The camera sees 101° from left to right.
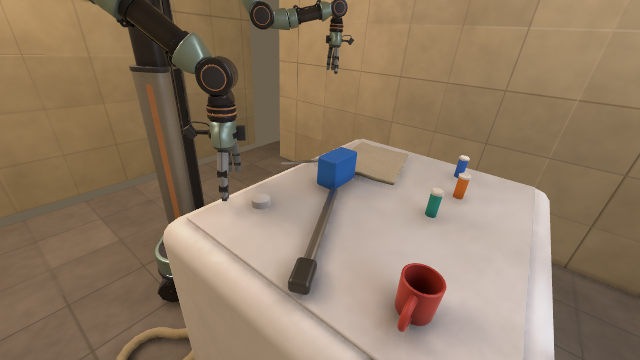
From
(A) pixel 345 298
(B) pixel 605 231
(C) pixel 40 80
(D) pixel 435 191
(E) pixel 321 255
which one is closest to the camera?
(A) pixel 345 298

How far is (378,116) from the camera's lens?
193.8 cm

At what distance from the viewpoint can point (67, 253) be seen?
55.29 inches

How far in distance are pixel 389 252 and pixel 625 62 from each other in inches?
59.21

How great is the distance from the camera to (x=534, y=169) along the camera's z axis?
1479mm

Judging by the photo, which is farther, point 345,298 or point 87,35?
point 87,35

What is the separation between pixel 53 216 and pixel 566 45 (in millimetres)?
2972

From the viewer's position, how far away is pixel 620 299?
4.496 feet

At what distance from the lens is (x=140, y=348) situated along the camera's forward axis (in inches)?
39.83

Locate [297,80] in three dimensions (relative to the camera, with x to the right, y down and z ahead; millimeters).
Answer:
(-192, -851, 2279)

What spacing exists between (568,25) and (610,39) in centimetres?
17.0

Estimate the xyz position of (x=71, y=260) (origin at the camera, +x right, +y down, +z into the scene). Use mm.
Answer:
(-1272, 412, 1365)

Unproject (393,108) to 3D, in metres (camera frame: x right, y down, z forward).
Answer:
(0.510, -0.496, 1.850)

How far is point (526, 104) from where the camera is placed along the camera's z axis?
4.615ft

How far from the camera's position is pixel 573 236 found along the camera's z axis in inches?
57.96

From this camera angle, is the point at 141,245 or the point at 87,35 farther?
the point at 87,35

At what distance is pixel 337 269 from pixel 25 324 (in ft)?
4.630

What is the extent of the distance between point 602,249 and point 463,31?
4.536 feet

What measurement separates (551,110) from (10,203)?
3121mm

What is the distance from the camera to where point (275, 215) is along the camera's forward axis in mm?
591

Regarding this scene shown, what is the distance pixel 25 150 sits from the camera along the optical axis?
5.272 feet

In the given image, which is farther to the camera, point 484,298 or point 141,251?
point 141,251

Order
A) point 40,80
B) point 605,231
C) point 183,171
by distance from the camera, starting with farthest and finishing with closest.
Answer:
point 40,80
point 605,231
point 183,171
